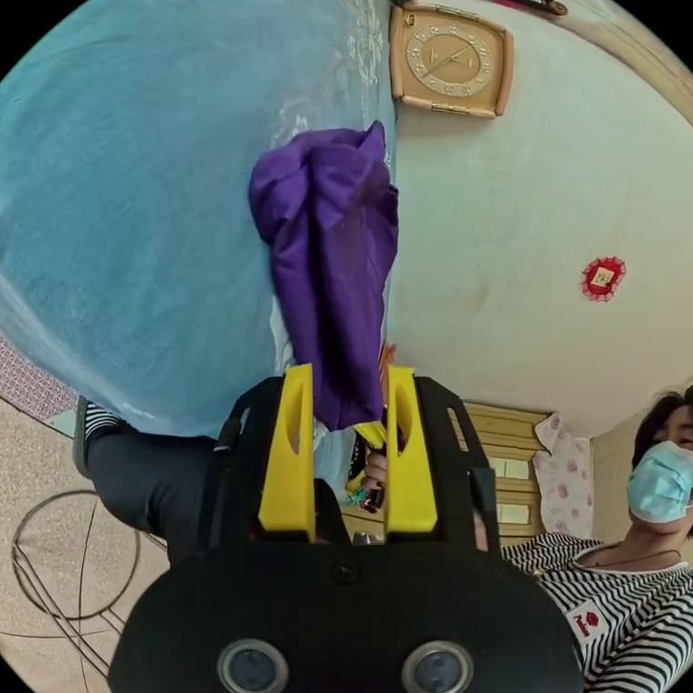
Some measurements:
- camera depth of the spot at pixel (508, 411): 94 inches
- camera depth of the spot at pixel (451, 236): 49 inches
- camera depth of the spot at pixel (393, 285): 63 inches
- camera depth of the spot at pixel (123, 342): 4 inches
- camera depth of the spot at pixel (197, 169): 4 inches
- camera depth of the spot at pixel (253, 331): 8 inches
